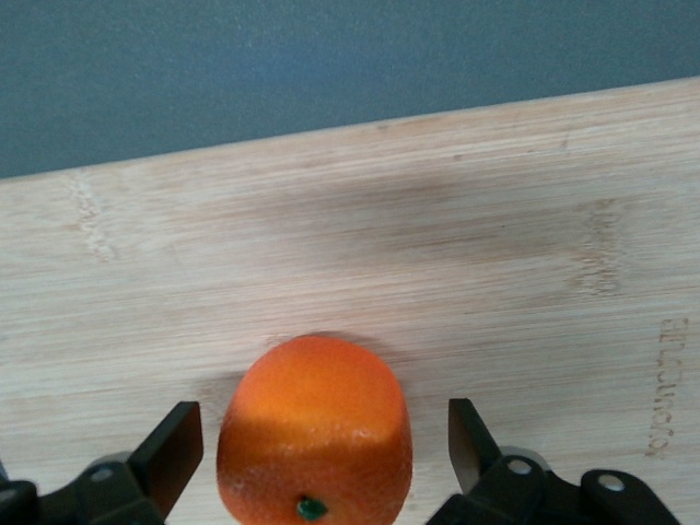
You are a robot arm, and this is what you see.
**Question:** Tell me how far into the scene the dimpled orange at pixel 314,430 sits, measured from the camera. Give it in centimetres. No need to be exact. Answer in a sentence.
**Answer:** The dimpled orange at pixel 314,430 lies at roughly 12 cm from the camera.

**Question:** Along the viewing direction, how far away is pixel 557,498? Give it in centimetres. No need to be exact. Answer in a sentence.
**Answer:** Pixel 557,498 has a depth from the camera of 10 cm.

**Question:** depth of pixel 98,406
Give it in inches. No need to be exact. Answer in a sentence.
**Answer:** Pixel 98,406 has a depth from the camera of 7 in.

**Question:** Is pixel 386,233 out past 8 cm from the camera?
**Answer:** Yes

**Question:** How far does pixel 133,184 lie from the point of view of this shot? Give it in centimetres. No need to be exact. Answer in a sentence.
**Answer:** The camera is separated from pixel 133,184 by 15 cm.

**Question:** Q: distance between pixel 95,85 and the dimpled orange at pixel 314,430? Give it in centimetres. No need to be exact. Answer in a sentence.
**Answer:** As the crow flies, pixel 95,85 to the dimpled orange at pixel 314,430 is 14 cm.

